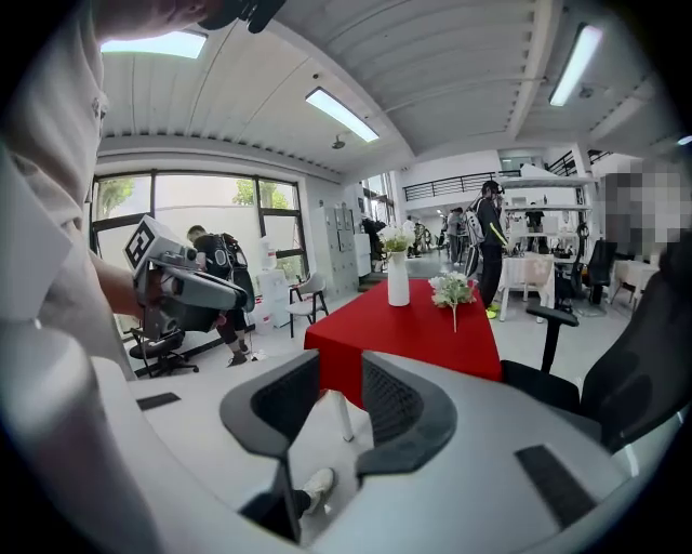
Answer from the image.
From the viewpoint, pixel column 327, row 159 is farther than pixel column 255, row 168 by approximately 0.72 m.
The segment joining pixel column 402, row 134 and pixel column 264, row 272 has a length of 3.26 m.
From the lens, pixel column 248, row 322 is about 2.25 m away.
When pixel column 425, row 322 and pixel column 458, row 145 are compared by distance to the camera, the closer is pixel column 425, row 322.
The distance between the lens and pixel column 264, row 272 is 2.30 m.
